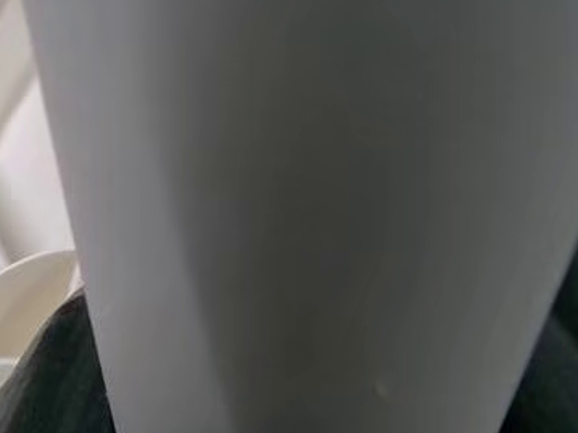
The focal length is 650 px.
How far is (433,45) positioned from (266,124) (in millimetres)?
13

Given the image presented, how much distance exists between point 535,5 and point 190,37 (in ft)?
0.08

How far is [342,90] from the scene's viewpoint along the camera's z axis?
4.8 cm

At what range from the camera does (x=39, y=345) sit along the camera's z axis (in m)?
0.06

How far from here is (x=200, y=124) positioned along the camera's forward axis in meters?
0.05

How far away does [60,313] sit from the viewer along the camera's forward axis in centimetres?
6.7

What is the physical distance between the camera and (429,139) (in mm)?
51

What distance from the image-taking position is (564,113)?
54 mm

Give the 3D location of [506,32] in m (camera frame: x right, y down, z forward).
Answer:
(0.016, -0.013, 0.049)

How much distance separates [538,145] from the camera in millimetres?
54

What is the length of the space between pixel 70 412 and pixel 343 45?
4.0 cm

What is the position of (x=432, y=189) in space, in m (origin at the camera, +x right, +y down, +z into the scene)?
(0.011, -0.002, 0.053)

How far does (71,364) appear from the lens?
6.1cm

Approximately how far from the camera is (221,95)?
49 mm

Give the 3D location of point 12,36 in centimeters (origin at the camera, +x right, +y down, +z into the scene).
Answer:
(-12.4, -8.1, 27.8)
